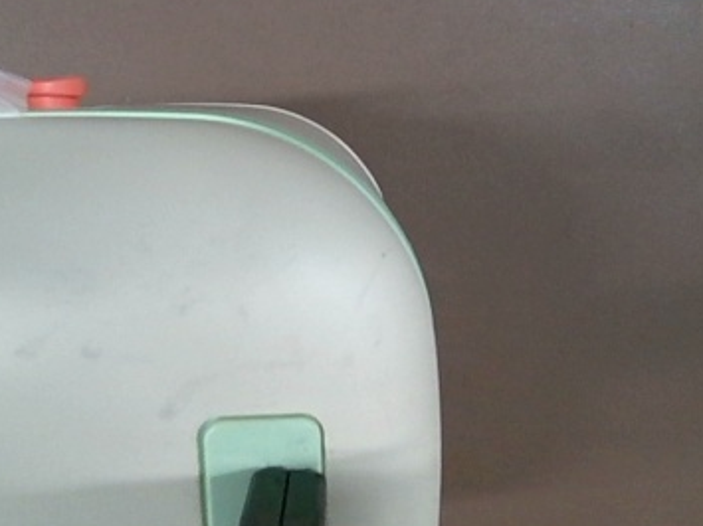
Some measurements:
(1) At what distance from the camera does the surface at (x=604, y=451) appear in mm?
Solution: 361
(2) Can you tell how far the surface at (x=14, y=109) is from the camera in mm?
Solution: 161
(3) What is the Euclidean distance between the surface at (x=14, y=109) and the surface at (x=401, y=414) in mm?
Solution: 105
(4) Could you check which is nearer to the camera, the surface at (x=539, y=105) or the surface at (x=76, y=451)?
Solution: surface at (x=76, y=451)
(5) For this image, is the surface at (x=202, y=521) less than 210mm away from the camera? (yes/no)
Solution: Yes.
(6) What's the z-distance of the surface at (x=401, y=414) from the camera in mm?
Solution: 164
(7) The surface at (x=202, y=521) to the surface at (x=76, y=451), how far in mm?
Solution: 30
